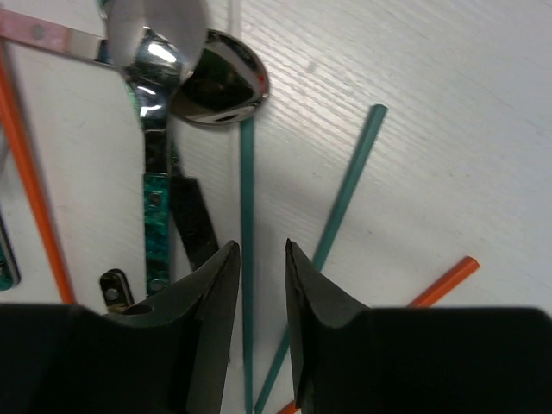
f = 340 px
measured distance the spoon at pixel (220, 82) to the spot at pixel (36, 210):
5 inches
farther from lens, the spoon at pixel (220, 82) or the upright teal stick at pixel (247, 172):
the upright teal stick
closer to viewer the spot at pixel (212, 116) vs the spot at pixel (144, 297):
the spot at pixel (212, 116)
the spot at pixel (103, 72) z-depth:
6 inches
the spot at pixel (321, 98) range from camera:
7 inches
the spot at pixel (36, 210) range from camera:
7 inches
